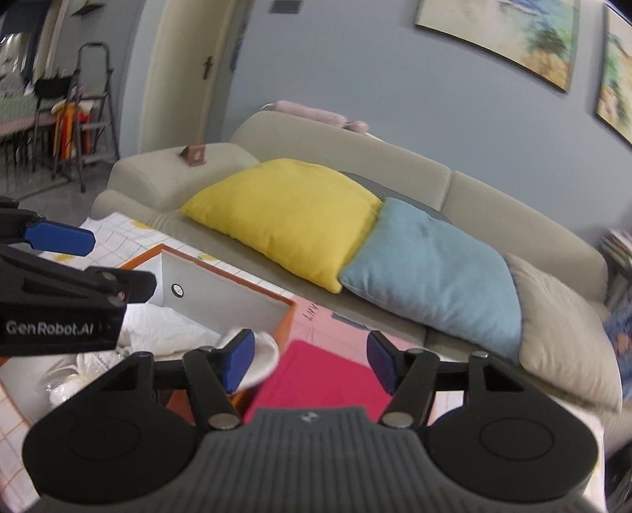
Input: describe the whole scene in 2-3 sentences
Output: A living room with a beige sofa against a pale grey-blue wall, with large cushions on the seat and framed pictures above. In front is a surface with a checked cover, holding an open box with white items inside and a bright pink-red flat item. Black gripper parts with blue pads fill the foreground, and a stepladder stands near a door in the background.
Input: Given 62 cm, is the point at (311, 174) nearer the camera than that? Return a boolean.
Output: False
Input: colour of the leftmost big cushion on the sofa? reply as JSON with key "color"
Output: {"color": "yellow"}
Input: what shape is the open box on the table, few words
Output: Rectangular, with an open top
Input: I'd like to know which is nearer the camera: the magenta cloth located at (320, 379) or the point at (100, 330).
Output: The point at (100, 330)
